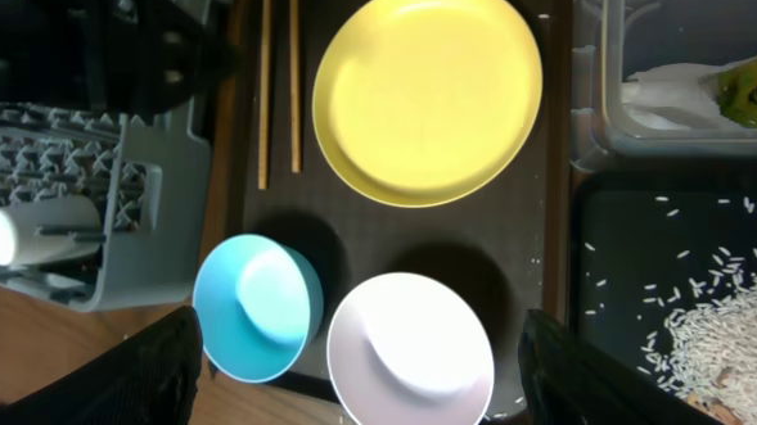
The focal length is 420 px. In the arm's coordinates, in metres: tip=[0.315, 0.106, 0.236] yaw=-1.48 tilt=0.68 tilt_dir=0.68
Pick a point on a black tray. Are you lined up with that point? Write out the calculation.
Black tray: pixel (468, 243)
Where the gripper would land if lowered vertically: (487, 275)
Error right in the picture ≈ -0.014 m
Error up in the picture ≈ 0.024 m
Picture right, in the arm's axes = (cos(yaw), sin(yaw)) = (cos(-1.48), sin(-1.48)) = (0.091, -0.996)
Picture up, in the arm's axes = (-sin(yaw), cos(yaw)) = (0.996, 0.091)
Move = error right * picture right + error up * picture up = -0.014 * (0.091, -0.996) + 0.024 * (0.996, 0.091) = (0.023, 0.016) m
Goal = tip + move = (0.315, 0.106) + (0.023, 0.016) = (0.338, 0.122) m
Distance to move = sqrt(0.023^2 + 0.016^2) = 0.028 m
Lined up (within 0.02 m)? 0.028 >= 0.02, so no
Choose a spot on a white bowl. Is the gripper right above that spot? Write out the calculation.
White bowl: pixel (411, 366)
Where the gripper would land if lowered vertically: (487, 275)
Error right in the picture ≈ -0.057 m
Error up in the picture ≈ -0.071 m
Picture right, in the arm's axes = (cos(yaw), sin(yaw)) = (cos(-1.48), sin(-1.48)) = (0.091, -0.996)
Picture up, in the arm's axes = (-sin(yaw), cos(yaw)) = (0.996, 0.091)
Move = error right * picture right + error up * picture up = -0.057 * (0.091, -0.996) + (-0.071) * (0.996, 0.091) = (-0.076, 0.050) m
Goal = tip + move = (0.315, 0.106) + (-0.076, 0.050) = (0.239, 0.156) m
Distance to move = sqrt((-0.076)^2 + 0.050^2) = 0.091 m
Lined up (within 0.02 m)? 0.091 >= 0.02, so no
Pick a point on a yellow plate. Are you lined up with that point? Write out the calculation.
Yellow plate: pixel (428, 89)
Where the gripper would land if lowered vertically: (487, 275)
Error right in the picture ≈ -0.041 m
Error up in the picture ≈ 0.151 m
Picture right, in the arm's axes = (cos(yaw), sin(yaw)) = (cos(-1.48), sin(-1.48)) = (0.091, -0.996)
Picture up, in the arm's axes = (-sin(yaw), cos(yaw)) = (0.996, 0.091)
Move = error right * picture right + error up * picture up = -0.041 * (0.091, -0.996) + 0.151 * (0.996, 0.091) = (0.147, 0.055) m
Goal = tip + move = (0.315, 0.106) + (0.147, 0.055) = (0.462, 0.161) m
Distance to move = sqrt(0.147^2 + 0.055^2) = 0.157 m
Lined up (within 0.02 m)? 0.157 >= 0.02, so no
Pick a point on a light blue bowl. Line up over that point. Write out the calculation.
Light blue bowl: pixel (257, 294)
Where the gripper would land if lowered vertically: (487, 275)
Error right in the picture ≈ -0.209 m
Error up in the picture ≈ -0.025 m
Picture right, in the arm's axes = (cos(yaw), sin(yaw)) = (cos(-1.48), sin(-1.48)) = (0.091, -0.996)
Picture up, in the arm's axes = (-sin(yaw), cos(yaw)) = (0.996, 0.091)
Move = error right * picture right + error up * picture up = -0.209 * (0.091, -0.996) + (-0.025) * (0.996, 0.091) = (-0.044, 0.206) m
Goal = tip + move = (0.315, 0.106) + (-0.044, 0.206) = (0.271, 0.312) m
Distance to move = sqrt((-0.044)^2 + 0.206^2) = 0.211 m
Lined up to begin with (within 0.02 m)? 0.211 >= 0.02, so no
